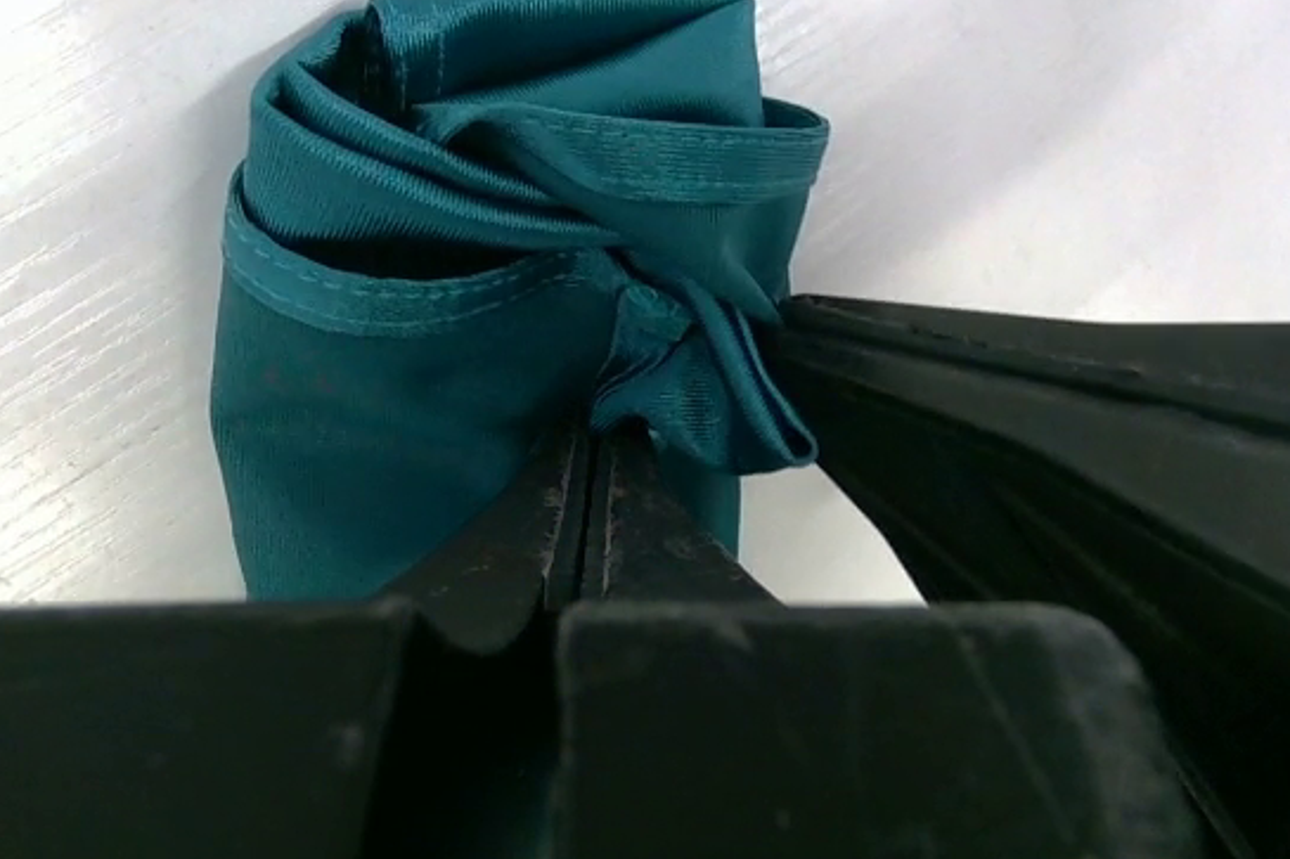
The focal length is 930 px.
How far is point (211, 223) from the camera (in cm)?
12.3
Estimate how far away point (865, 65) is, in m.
0.160
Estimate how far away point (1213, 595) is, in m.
0.084
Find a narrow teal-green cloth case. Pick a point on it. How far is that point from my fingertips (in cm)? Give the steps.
Where the fingertips would meet: pixel (599, 431), depth ≈ 14.9 cm
Narrow teal-green cloth case: pixel (521, 192), depth ≈ 11.1 cm
Ahead = object depth - fingertip depth = 11.1 - 14.9 = -3.8 cm
Right of the fingertips ≈ -0.8 cm
Down from the fingertips ≈ -3.3 cm
Straight-line distance = √(ahead² + right² + down²) = √((-3.8)² + (-0.8)² + (-3.3)²) = 5.1 cm
